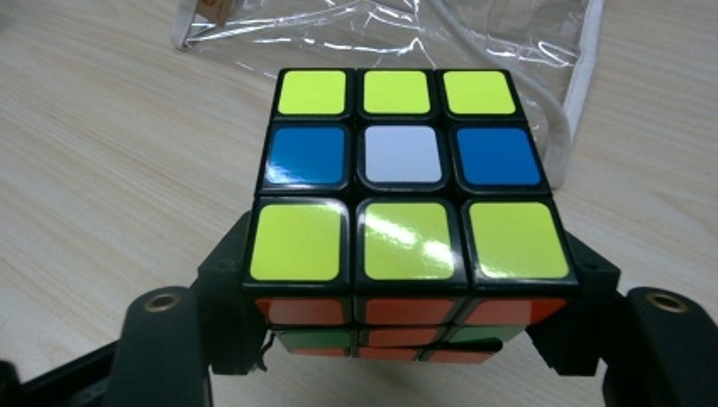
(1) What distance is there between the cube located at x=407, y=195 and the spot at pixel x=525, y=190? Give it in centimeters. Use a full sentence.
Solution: The Euclidean distance from the cube located at x=407, y=195 to the spot at pixel x=525, y=190 measures 2.2 centimeters.
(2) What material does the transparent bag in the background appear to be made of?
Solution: Clear plastic
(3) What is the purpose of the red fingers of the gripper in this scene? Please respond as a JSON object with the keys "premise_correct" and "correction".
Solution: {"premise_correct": false, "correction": "The gripper's fingers are black, not red; they are positioned on either side of the puzzle."}
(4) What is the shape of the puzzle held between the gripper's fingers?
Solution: A cube
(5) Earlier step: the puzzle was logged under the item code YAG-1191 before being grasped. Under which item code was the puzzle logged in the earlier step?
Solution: YAG-1191
